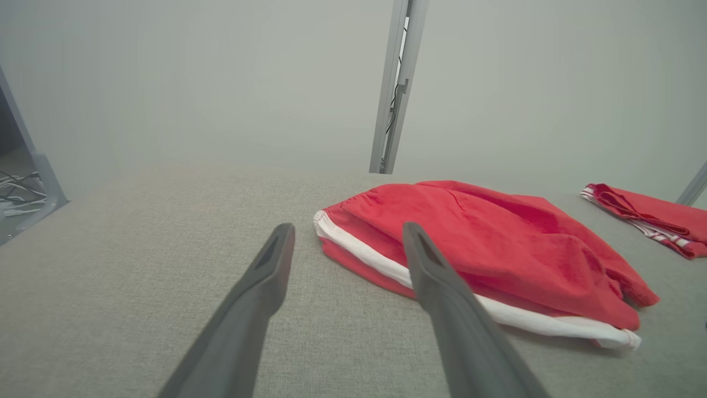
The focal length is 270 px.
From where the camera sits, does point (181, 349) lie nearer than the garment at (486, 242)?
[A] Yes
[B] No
A
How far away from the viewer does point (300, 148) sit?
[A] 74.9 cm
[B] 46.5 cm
A
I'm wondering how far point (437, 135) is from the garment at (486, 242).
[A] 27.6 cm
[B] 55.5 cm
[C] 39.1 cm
B
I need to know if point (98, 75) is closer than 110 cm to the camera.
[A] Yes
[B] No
A
